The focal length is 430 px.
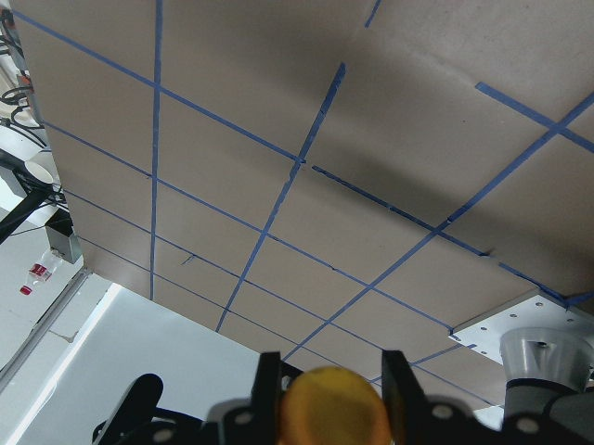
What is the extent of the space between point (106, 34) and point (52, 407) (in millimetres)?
2214

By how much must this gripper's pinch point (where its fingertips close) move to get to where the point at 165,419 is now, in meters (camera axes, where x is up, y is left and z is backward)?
(-0.078, 0.105, -0.137)

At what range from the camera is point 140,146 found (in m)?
0.773

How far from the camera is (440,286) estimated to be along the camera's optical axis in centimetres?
77.8

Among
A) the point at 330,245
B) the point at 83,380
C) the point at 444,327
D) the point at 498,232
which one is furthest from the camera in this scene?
the point at 83,380

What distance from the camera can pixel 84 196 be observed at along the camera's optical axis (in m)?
1.013

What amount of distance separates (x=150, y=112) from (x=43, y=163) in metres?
0.497

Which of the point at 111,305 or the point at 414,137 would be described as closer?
the point at 414,137

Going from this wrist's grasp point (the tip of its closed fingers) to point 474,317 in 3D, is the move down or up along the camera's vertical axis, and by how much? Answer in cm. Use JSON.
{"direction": "down", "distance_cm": 12.7}

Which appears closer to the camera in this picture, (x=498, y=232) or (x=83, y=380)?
(x=498, y=232)

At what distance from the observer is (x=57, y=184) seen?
1066 mm

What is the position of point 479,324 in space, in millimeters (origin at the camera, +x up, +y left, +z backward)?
(-197, -333, -807)

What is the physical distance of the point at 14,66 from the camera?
832 millimetres

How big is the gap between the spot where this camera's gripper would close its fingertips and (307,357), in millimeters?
1216

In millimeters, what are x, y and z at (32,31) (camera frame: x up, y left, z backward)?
(286, 409, -644)

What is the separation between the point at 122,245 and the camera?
45.77 inches

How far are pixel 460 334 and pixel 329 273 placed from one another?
0.944ft

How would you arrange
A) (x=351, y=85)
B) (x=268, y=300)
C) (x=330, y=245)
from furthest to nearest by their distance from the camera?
(x=268, y=300)
(x=330, y=245)
(x=351, y=85)

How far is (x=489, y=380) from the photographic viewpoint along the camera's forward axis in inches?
39.40

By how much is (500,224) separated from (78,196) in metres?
0.920

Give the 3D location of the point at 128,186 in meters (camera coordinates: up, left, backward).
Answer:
(0.070, 0.366, -0.904)

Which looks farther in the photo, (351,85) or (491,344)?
(491,344)

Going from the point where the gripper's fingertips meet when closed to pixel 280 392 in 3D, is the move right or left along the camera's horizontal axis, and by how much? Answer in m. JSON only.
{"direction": "left", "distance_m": 0.019}

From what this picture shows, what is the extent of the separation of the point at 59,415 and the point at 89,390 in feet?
0.580

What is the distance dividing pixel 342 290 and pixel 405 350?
0.262 meters

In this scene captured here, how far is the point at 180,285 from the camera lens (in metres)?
1.233

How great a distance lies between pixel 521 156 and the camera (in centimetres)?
51.4
